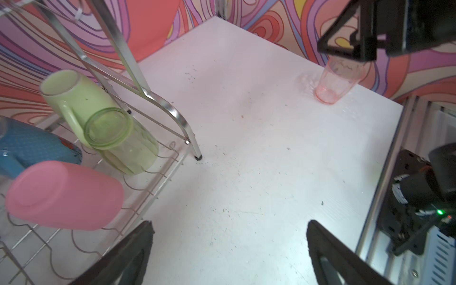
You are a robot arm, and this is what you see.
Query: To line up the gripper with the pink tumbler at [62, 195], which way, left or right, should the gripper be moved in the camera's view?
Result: left
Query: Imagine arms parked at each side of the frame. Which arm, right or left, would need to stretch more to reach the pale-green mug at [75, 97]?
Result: right
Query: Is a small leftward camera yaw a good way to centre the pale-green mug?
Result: yes
